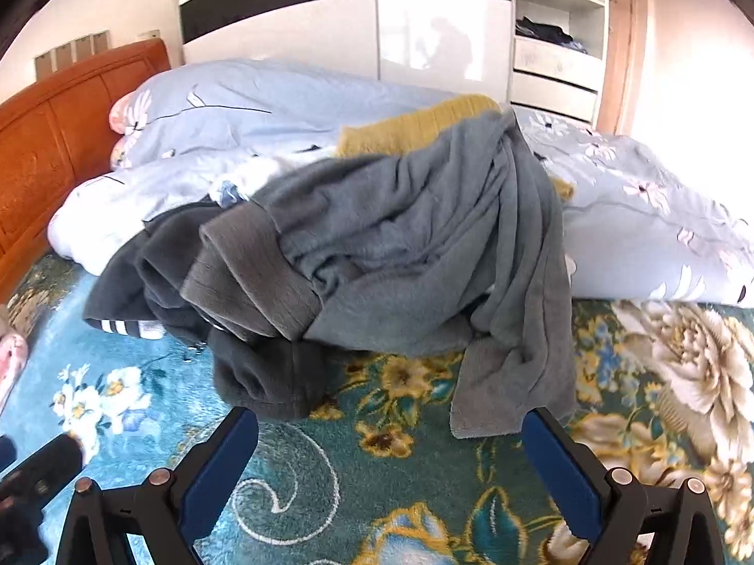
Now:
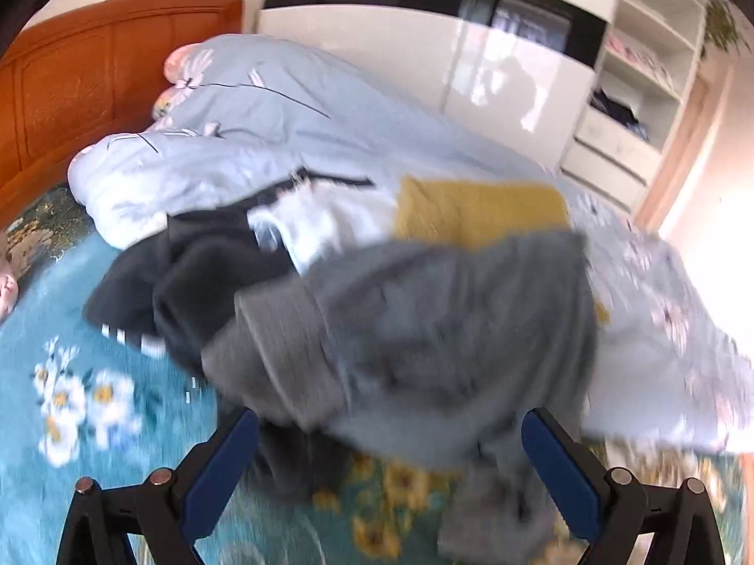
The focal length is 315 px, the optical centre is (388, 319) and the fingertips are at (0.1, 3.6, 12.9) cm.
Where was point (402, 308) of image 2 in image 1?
[346, 203]
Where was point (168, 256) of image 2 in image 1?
[146, 239]
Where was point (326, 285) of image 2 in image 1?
[271, 195]
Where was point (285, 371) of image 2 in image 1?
[251, 275]
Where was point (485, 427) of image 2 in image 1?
[461, 294]
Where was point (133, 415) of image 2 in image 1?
[142, 394]
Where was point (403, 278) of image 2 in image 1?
[343, 182]
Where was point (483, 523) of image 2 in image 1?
[493, 392]
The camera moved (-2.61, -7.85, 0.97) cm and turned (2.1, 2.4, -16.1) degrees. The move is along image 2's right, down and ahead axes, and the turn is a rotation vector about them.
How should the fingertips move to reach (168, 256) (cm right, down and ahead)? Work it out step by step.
In image 1: (146, 239)
Lens distortion: too large to triangulate
Depth ≈ 21.3 cm
Right of the camera ≈ -18.5 cm
Down from the camera ≈ -5.3 cm
From the fingertips = (right, down, depth) - fingertips = (-18.5, -5.3, 21.3) - (0.1, 3.6, 12.9) = (-18.6, -8.9, 8.4) cm
If I closed now, would that point be between the fingertips? no
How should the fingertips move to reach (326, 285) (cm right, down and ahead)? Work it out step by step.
In image 1: (271, 195)
Lens distortion: too large to triangulate
Depth ≈ 18.6 cm
Right of the camera = (x - centre x) · depth / focal length = (326 - 388) · 18.6 / 315 = -3.7 cm
Down from the camera = (y - centre y) · depth / focal length = (285 - 319) · 18.6 / 315 = -2.0 cm
From the fingertips = (right, down, depth) - fingertips = (-3.7, -2.0, 18.6) - (0.1, 3.6, 12.9) = (-3.8, -5.6, 5.7) cm
If I closed now, would that point be between the fingertips? no
